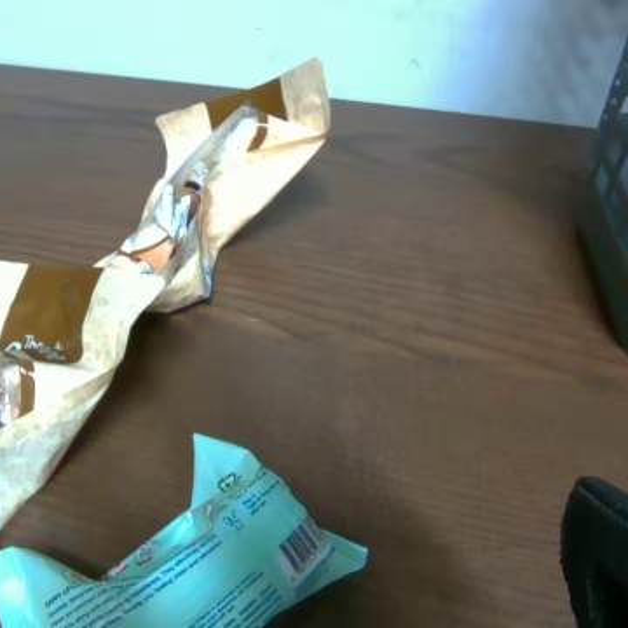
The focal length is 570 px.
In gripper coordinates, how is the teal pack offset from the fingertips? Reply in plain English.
Go 0.2 cm to the right, 8.4 cm down and 6.4 cm forward.
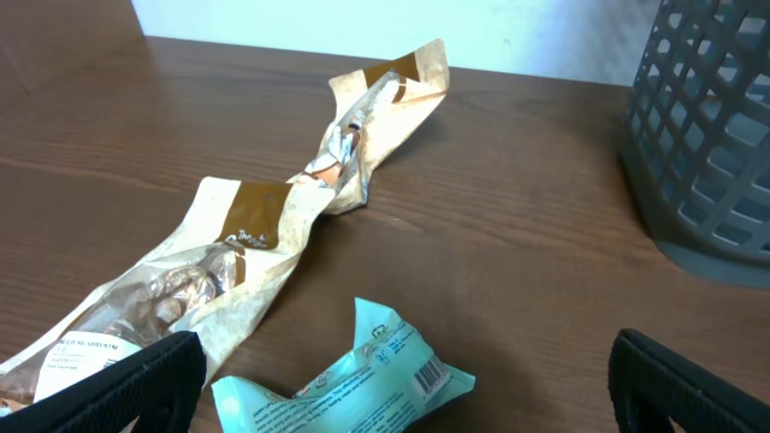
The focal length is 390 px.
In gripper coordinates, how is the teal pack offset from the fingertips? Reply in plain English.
Go 0.2 cm to the right, 8.3 cm down and 6.4 cm forward.
